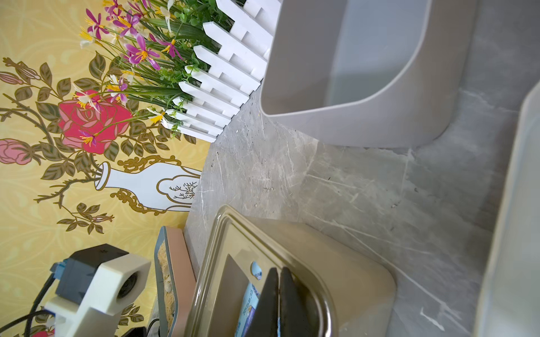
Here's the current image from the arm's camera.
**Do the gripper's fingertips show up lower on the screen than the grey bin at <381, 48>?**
yes

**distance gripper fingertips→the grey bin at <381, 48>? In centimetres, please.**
21.1 centimetres

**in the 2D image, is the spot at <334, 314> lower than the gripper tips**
yes

